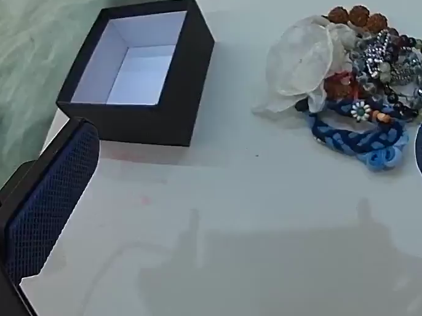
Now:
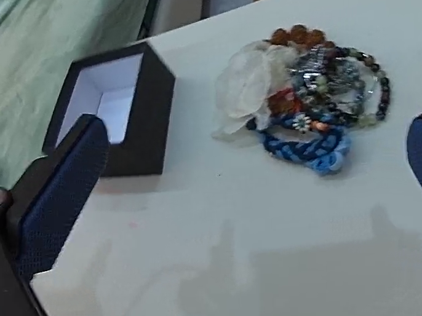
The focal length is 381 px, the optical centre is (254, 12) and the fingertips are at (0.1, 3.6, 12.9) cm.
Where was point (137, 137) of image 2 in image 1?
[171, 101]
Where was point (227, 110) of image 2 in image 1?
[277, 86]
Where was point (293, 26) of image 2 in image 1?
[354, 7]
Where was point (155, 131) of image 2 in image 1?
[189, 98]
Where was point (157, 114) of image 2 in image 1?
[192, 79]
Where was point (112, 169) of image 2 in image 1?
[135, 133]
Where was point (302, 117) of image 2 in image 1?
[362, 105]
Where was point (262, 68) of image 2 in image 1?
[324, 45]
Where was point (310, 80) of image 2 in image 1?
[372, 66]
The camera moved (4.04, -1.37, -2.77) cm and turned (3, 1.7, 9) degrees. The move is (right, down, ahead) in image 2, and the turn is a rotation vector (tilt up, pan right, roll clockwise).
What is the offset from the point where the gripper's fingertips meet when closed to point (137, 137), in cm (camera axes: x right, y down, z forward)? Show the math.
Same point in image 1: (171, 101)
Lens distortion: too large to triangulate
Estimated depth ≈ 29.1 cm
Right of the camera ≈ -9.7 cm
Down from the camera ≈ 10.3 cm
Offset = (right, down, depth) − fingertips = (-9.7, 10.3, 29.1) − (0.1, 3.6, 12.9) = (-9.8, 6.7, 16.2) cm
Is that point where the fingertips would close? no
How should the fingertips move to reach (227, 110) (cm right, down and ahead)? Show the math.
Same point in image 1: (277, 86)
Lens distortion: small
With the camera's turn undone = (277, 86) rotated by (-3, -1.7, -9) degrees = (279, 103)
Disparity in x = 279 − 227 = 52 px
Pixels from centre = 279 − 254 = 25 px
Depth = (focal length × move right − pixels from centre × move ahead) ÷ disparity = (381 × 4.04 − 25 × (-2.77)) ÷ 52 = (1539.24 − (-69.25)) ÷ 52 = 1608.49 ÷ 52 = 30.9 cm
Right of the camera ≈ -2.3 cm
Down from the camera ≈ 8.2 cm
Offset = (right, down, depth) − fingertips = (-2.3, 8.2, 30.9) − (0.1, 3.6, 12.9) = (-2.4, 4.6, 18.0) cm
Is that point where the fingertips would close? no
